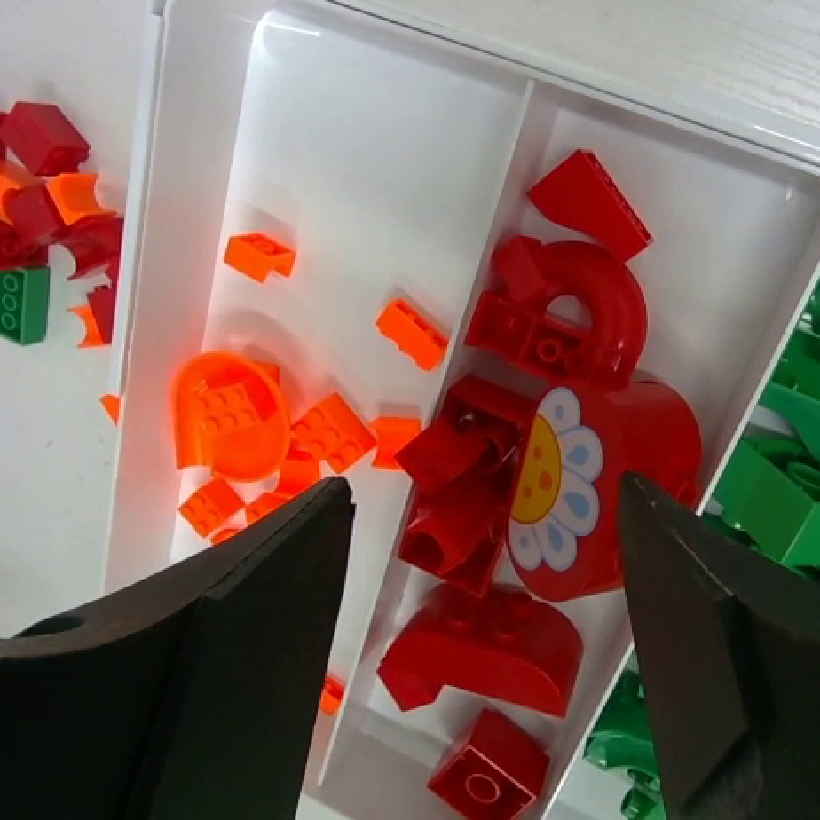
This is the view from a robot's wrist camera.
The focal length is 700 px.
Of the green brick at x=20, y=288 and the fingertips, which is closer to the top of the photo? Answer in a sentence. The green brick at x=20, y=288 is nearer the top of the photo than the fingertips.
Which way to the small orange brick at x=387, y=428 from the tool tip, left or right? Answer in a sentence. Horizontally, the small orange brick at x=387, y=428 is offset from the gripper to the left.
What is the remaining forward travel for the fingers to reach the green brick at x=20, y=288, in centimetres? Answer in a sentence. Depth-wise, along the approach, the green brick at x=20, y=288 lies in front of the fingers by 12.4 centimetres.
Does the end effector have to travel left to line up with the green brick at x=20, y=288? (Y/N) Y
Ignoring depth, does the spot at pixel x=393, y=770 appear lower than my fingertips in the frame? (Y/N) Y.
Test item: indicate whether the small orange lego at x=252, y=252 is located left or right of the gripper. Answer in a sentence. In this image, the small orange lego at x=252, y=252 sits on the gripper's left.
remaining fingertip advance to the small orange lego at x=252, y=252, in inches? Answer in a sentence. Measured along the approach axis, the fingertips are short of the small orange lego at x=252, y=252 by 3.9 inches.
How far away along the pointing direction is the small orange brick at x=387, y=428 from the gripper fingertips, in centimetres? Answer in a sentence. To be level with the small orange brick at x=387, y=428, the gripper must still advance 6.6 centimetres.
